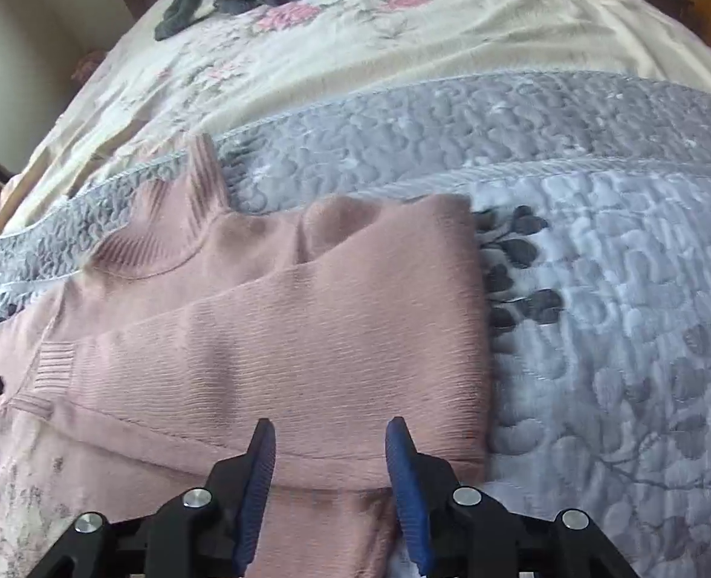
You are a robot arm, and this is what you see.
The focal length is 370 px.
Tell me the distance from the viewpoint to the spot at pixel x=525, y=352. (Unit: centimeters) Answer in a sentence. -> The camera is separated from the spot at pixel x=525, y=352 by 16.7 cm.
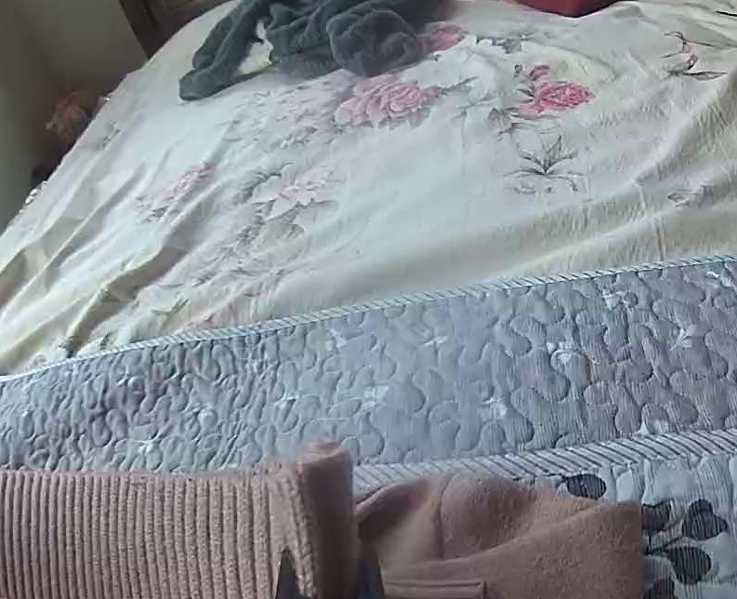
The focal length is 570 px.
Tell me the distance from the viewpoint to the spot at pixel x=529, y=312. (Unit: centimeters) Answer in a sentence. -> The camera is separated from the spot at pixel x=529, y=312 by 40.1 cm.
